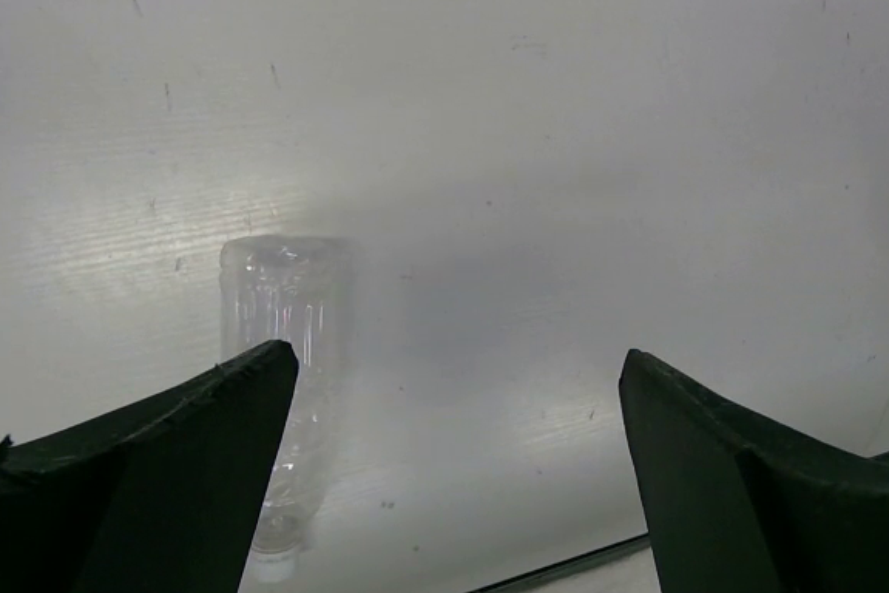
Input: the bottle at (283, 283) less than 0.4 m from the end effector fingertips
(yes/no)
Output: Yes.
